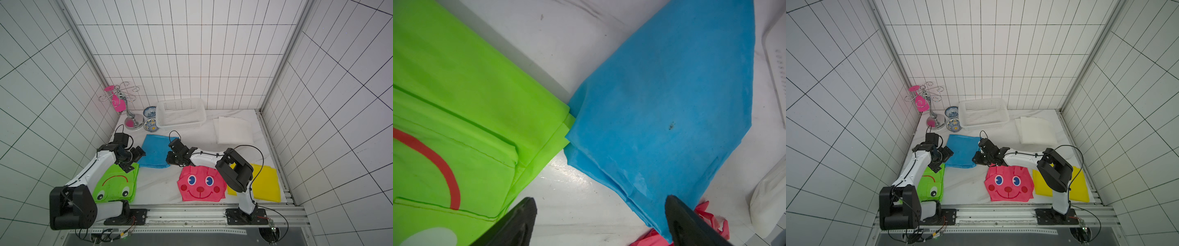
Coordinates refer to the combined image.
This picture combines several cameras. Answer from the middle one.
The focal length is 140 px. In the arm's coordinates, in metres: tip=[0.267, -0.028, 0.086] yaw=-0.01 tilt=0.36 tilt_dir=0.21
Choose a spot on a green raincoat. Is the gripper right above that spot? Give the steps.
Green raincoat: pixel (456, 85)
Spot straight below the gripper: (575, 153)
Error right in the image ≈ -0.079 m
Error up in the image ≈ 0.069 m
Image right, in the arm's axes = (cos(yaw), sin(yaw)) = (cos(-0.01), sin(-0.01)) = (1.000, -0.010)
Image up, in the arm's axes = (-sin(yaw), cos(yaw)) = (0.010, 1.000)
Move = error right × image right + error up × image up = -0.079 × (1.000, -0.010) + 0.069 × (0.010, 1.000) = (-0.078, 0.070) m
New position = tip + move = (0.267, -0.028) + (-0.078, 0.070) = (0.189, 0.042) m
Length of the move = √((-0.078)² + 0.070²) = 0.105 m
Lined up (within 0.02 m)? 0.105 ≥ 0.02, so no
